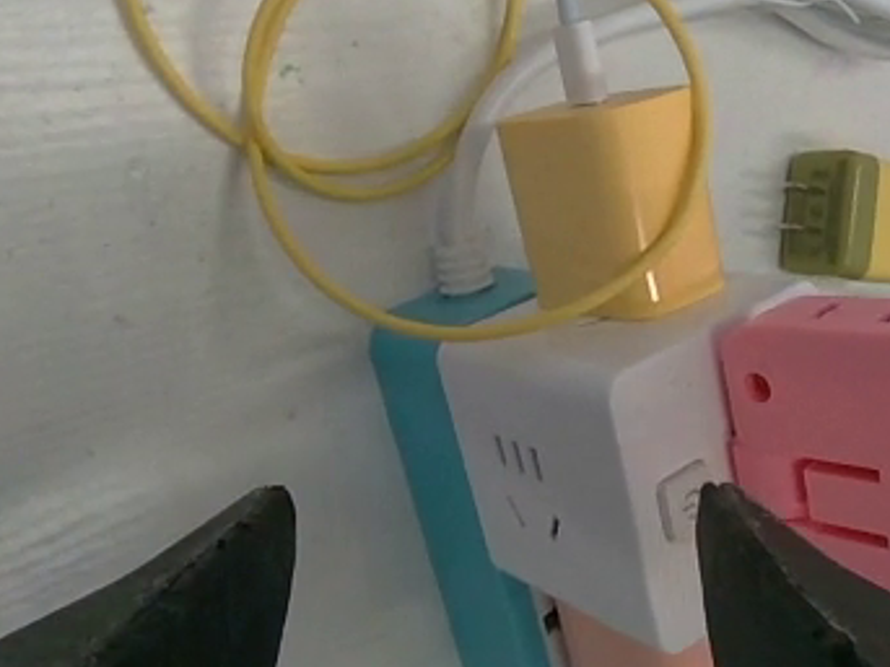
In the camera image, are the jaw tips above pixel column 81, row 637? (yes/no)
Yes

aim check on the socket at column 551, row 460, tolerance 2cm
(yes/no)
No

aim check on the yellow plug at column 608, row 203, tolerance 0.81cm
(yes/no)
No

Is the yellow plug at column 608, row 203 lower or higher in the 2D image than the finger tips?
Higher

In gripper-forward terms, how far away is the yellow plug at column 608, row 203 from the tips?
Approximately 0.062m

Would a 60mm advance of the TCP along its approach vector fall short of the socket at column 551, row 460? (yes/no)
No

